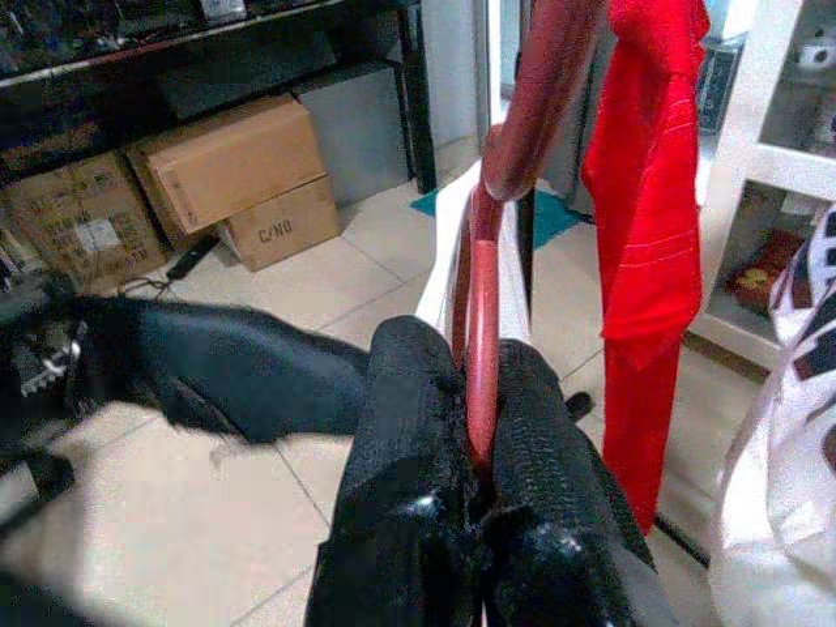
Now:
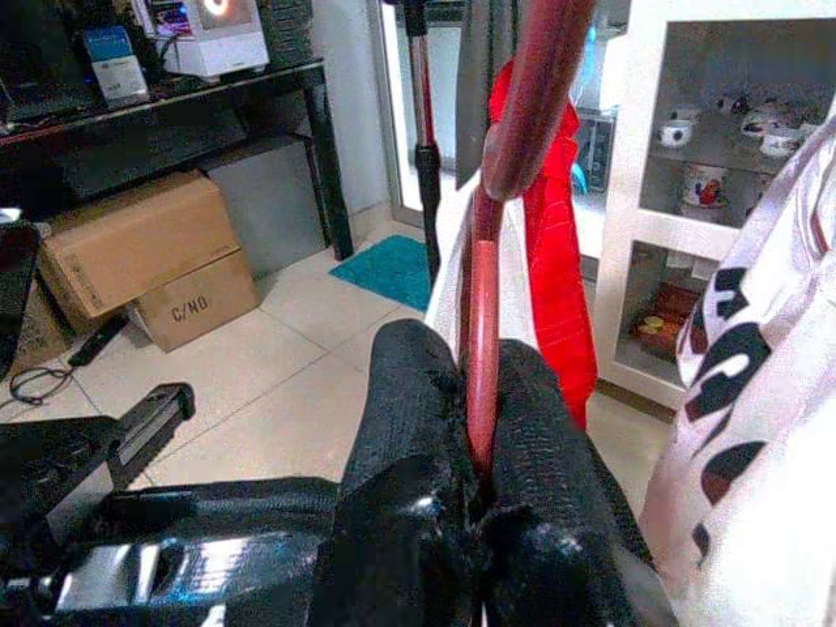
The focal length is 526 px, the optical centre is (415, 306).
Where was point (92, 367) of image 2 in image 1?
[186, 281]
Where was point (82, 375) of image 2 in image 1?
[178, 288]
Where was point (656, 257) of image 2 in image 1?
[770, 201]
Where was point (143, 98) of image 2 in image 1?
[240, 16]
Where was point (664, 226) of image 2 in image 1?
[786, 164]
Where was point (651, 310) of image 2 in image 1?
[755, 261]
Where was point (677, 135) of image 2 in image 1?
[820, 56]
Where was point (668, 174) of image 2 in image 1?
[801, 103]
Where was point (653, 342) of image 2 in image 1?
[752, 297]
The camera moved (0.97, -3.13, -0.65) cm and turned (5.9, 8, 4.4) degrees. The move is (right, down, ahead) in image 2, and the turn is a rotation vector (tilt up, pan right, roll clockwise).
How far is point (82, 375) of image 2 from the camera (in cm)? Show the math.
Match in image 1: (178, 288)
Lens distortion: small
Without the rotation = (178, 288) rotated by (-5.9, -8, -4.4) degrees = (83, 366)
Disparity in y = 366 - 375 = -9 px, too small to triangulate
Depth ~ 152.0 cm
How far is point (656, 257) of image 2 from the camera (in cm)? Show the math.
Match in image 1: (770, 201)
Lens distortion: small
Without the rotation = (770, 201) rotated by (-5.9, -8, -4.4) degrees = (661, 241)
Disparity in y = 241 - 257 = -16 px
Pixels from centre = 241 - 306 = -65 px
Depth = (focal length * move down - pixels from centre * move ahead) / disparity = (526 * (-3.13) - (-65) * (-0.65)) / (-16) = (-1646.38 - 42.25) / (-16) = -1688.63 / (-16) = 105.5 cm
